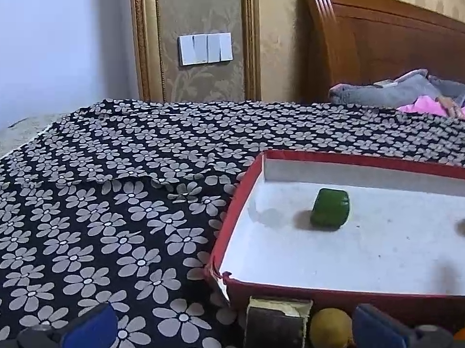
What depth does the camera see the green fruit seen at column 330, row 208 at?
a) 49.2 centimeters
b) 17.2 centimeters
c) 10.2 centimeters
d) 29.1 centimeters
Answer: d
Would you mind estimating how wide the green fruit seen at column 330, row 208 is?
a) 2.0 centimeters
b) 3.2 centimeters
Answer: b
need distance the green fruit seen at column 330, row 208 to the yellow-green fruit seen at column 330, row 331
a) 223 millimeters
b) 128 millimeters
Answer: b
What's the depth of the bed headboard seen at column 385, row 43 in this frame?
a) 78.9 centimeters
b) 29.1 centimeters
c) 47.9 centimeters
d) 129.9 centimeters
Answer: d
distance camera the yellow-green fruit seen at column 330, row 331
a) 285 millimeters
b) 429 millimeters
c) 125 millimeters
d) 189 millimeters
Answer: d
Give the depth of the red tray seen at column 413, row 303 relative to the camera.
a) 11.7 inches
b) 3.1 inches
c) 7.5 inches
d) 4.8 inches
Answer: c
